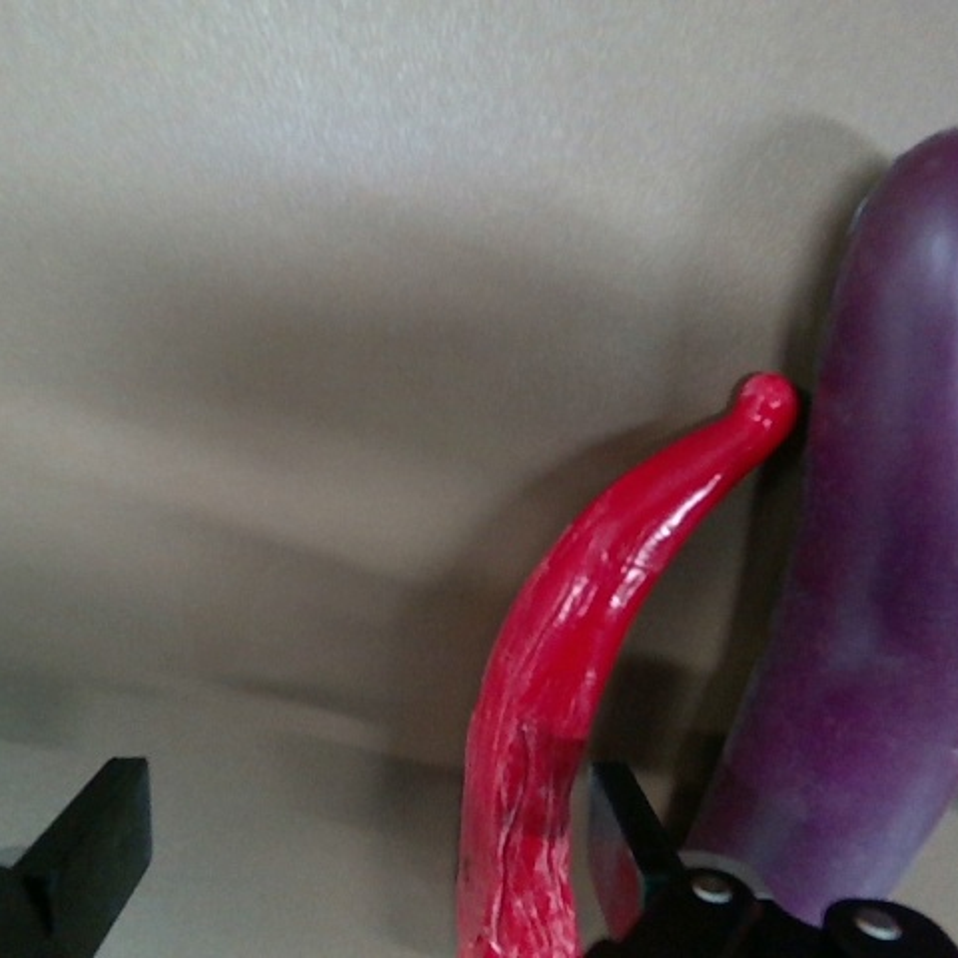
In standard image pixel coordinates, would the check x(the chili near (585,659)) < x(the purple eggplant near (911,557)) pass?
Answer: Yes.
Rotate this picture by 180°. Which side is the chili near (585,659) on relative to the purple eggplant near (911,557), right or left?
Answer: Right.
